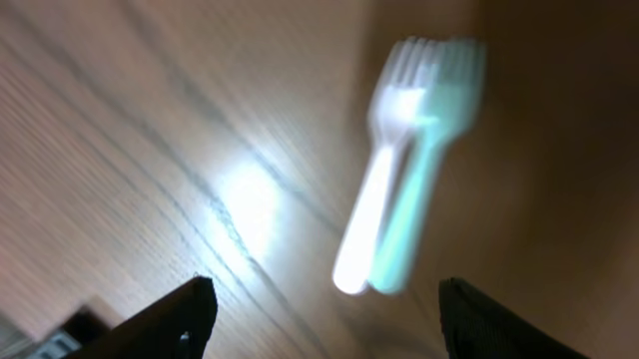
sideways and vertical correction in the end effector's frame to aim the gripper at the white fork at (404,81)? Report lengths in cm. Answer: 4.6 cm right; 4.2 cm up
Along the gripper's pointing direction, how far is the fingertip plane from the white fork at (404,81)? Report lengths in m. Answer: approx. 0.115 m
